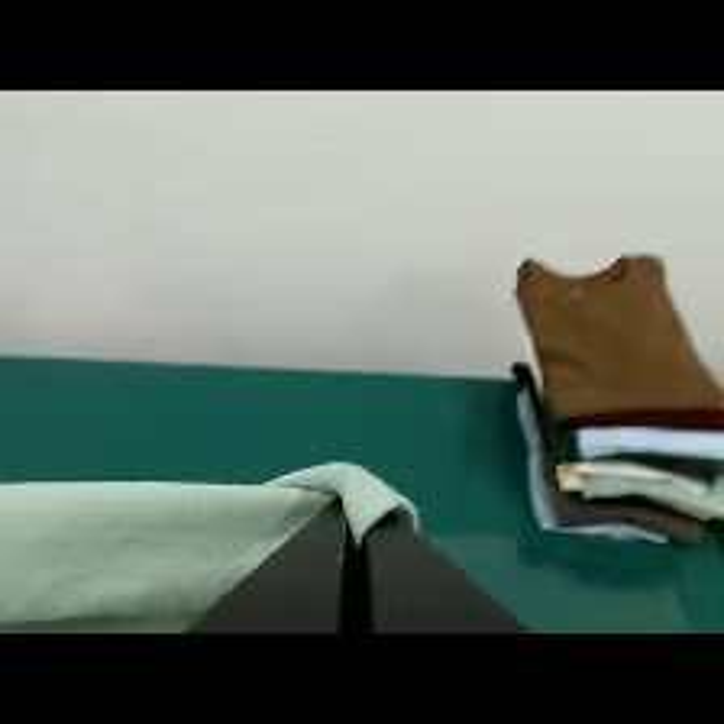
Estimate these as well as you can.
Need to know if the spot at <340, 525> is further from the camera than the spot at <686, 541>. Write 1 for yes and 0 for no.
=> 0
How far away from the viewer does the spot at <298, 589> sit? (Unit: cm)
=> 11.6 cm.
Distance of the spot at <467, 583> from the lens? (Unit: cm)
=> 12.0 cm.
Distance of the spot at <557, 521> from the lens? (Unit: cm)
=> 89.5 cm.
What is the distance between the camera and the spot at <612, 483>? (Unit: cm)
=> 87.2 cm.
